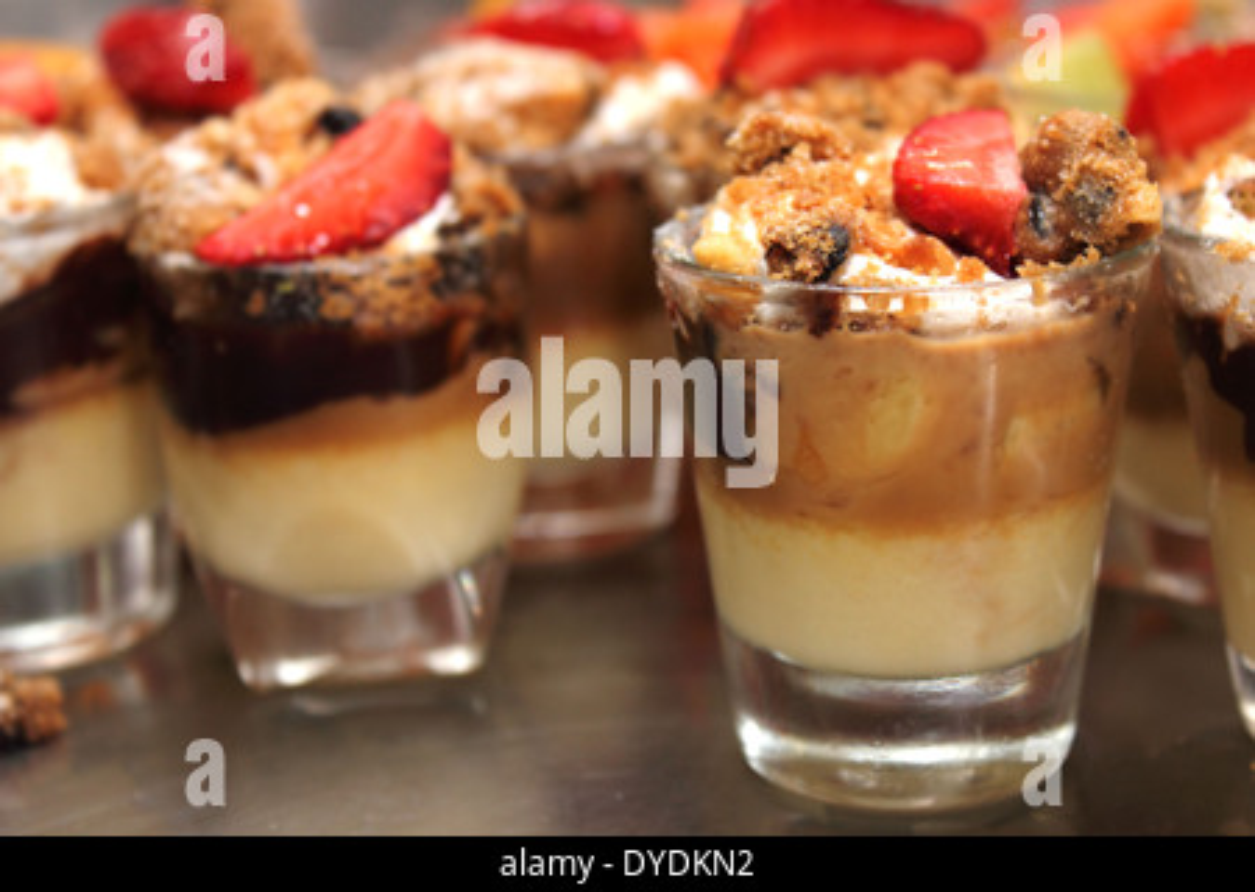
At full length, the red strawberry slice @ [344, 196] measures close to 3.0cm.
The crumble topping @ [274, 163] and the glass rim @ [882, 291] are 8.4cm apart.
The crumble topping @ [274, 163] and the glass rim @ [882, 291] differ in depth, and the closer of them is the glass rim.
At full length, the glass rim @ [882, 291] measures close to 5.2cm.
For the layered dessert in glass @ [913, 439], the width is 4.3cm.
From where the picture was taken, the red strawberry slice @ [344, 196] is about 29.1cm away.
